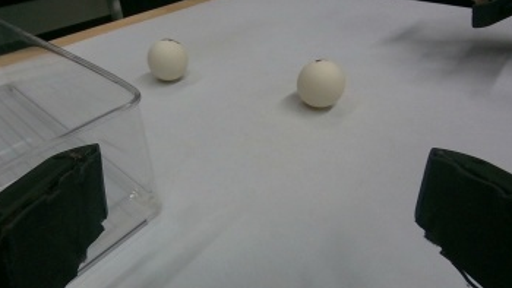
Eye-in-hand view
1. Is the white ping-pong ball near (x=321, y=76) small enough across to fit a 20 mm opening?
no
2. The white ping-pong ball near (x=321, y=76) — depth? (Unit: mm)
253
